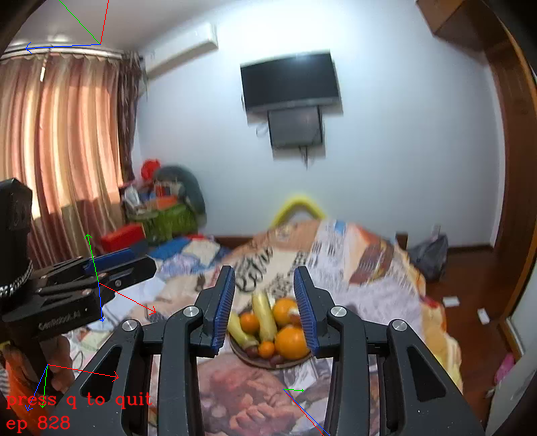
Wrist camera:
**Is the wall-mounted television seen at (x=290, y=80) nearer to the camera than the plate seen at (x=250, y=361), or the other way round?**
the plate

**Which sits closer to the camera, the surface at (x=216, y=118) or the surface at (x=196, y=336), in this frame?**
the surface at (x=196, y=336)

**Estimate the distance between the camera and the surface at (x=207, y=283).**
approximately 0.586 m

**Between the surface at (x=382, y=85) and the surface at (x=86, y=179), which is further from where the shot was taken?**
the surface at (x=86, y=179)

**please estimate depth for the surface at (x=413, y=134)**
approximately 1.187 m

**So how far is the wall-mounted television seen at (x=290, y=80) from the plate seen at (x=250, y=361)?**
approximately 1.644 m

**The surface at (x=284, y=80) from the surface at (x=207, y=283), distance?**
approximately 1.472 m

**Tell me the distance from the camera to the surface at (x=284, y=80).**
approximately 1.293 m

